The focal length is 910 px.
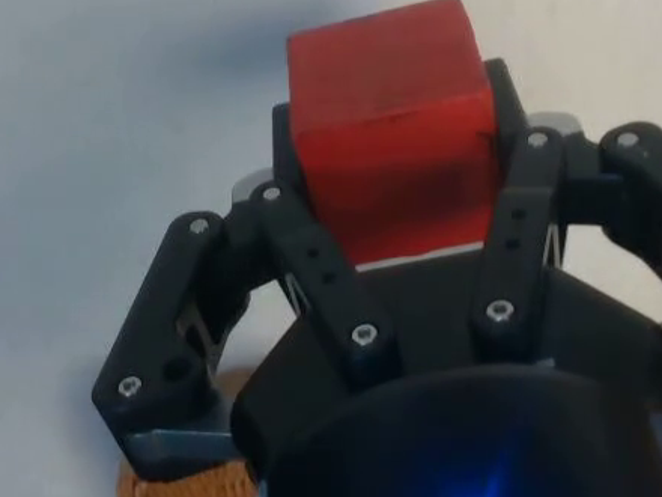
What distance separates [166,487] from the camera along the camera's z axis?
0.428 meters

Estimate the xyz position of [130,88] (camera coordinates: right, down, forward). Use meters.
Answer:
(-0.073, -0.059, 0.331)

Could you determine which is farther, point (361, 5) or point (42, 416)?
point (42, 416)

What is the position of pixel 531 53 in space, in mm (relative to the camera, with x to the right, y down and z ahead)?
(72, -70, 332)

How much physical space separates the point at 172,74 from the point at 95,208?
0.072 meters

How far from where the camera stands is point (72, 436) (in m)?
0.468

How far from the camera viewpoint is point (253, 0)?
1.021ft

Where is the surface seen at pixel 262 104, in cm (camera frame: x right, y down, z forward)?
(-2.5, -5.4, 34.0)

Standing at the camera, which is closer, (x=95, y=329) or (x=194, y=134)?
(x=194, y=134)

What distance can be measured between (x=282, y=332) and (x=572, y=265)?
5.22 inches

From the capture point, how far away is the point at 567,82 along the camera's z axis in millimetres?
342

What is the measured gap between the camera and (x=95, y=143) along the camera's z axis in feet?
1.139

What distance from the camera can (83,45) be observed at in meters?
0.319

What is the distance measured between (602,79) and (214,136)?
0.145 meters

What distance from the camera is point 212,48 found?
1.058ft

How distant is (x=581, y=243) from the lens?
15.60 inches

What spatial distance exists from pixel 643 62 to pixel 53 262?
9.72 inches

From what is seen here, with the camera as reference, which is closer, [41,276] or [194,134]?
[194,134]

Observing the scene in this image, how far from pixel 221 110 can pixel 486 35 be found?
0.099 metres

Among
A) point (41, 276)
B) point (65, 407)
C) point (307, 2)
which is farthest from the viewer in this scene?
point (65, 407)

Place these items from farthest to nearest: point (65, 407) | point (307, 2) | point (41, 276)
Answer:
1. point (65, 407)
2. point (41, 276)
3. point (307, 2)

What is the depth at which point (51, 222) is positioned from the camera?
1.221 feet
